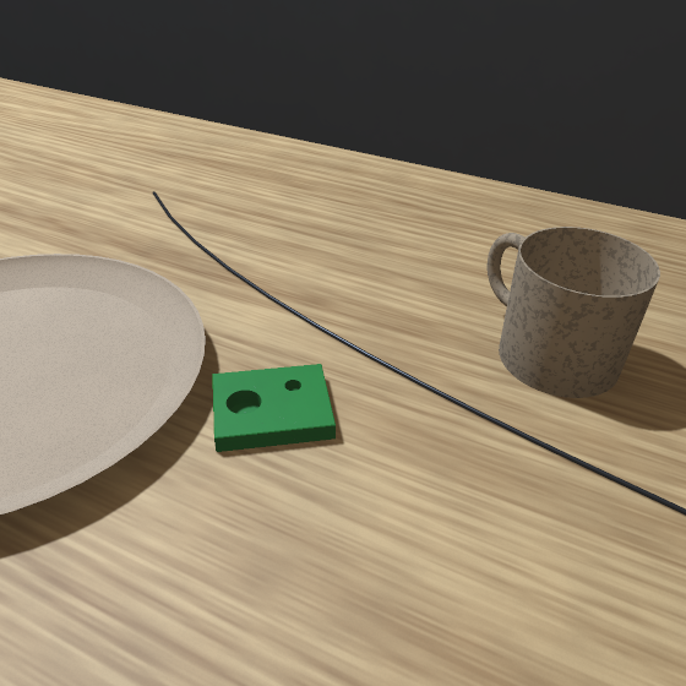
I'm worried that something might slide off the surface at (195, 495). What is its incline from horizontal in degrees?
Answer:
0°
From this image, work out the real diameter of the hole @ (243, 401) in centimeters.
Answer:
2.2 centimetres
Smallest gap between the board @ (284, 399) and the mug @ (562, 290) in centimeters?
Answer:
12.9 centimetres
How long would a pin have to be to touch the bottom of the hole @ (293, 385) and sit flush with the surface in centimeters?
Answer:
0.6 centimetres
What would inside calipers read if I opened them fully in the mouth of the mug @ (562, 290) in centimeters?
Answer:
8.4 centimetres
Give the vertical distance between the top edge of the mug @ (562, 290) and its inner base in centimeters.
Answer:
7.4 centimetres
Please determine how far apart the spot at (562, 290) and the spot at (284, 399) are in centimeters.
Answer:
18.1 centimetres
